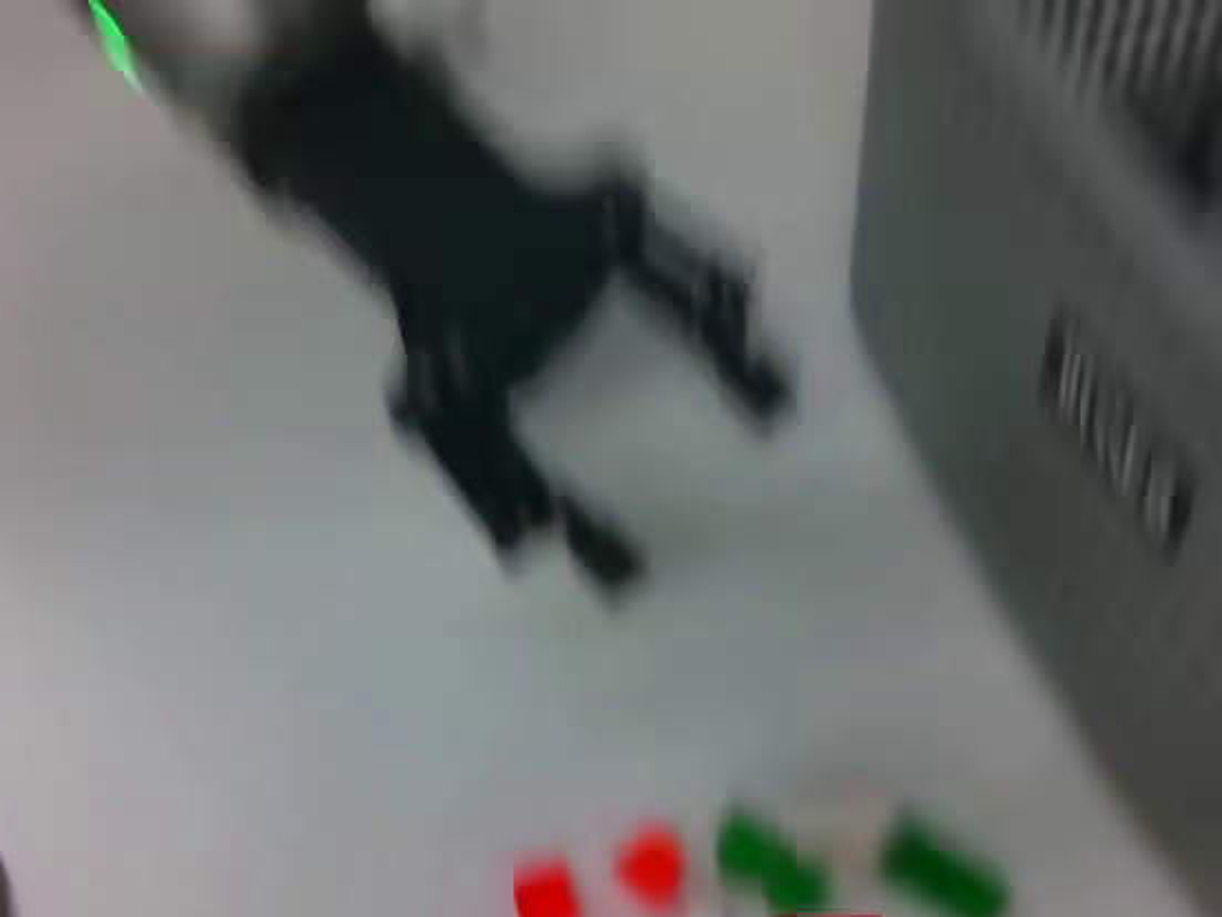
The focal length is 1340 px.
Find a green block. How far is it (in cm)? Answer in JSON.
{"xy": [758, 858], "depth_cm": 34.8}
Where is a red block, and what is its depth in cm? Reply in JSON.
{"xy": [545, 895], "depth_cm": 34.5}
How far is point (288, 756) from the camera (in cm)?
38.1
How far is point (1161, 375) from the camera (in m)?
0.28
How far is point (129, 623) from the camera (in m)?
0.41
